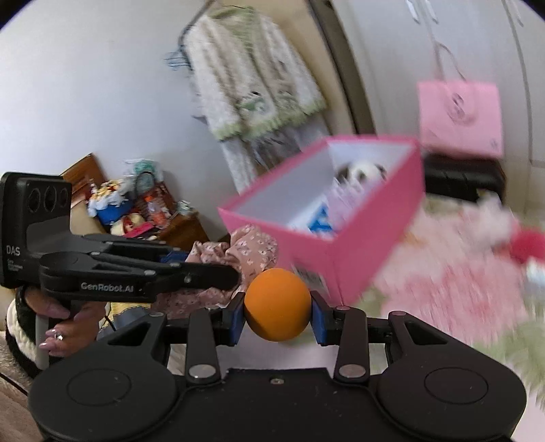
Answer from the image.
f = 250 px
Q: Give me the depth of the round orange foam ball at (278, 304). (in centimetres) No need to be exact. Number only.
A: 12
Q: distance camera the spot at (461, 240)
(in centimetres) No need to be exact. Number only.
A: 23
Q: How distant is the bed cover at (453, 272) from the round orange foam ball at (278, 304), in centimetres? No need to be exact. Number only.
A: 20
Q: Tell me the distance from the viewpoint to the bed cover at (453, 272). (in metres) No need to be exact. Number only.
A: 0.21
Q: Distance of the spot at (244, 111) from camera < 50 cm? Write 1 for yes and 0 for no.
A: 0
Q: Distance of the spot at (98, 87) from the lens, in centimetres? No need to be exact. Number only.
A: 78
